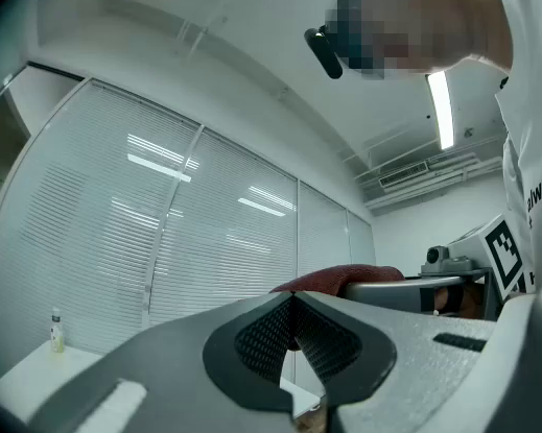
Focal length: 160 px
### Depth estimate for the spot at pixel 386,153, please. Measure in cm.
approx. 218.0 cm

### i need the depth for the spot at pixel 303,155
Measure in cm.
approx. 184.6 cm

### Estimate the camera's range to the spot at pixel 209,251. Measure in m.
approx. 0.978 m

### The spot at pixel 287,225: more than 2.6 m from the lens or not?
no

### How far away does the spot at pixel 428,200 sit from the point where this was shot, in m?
approx. 2.153 m

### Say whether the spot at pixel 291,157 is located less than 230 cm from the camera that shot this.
yes

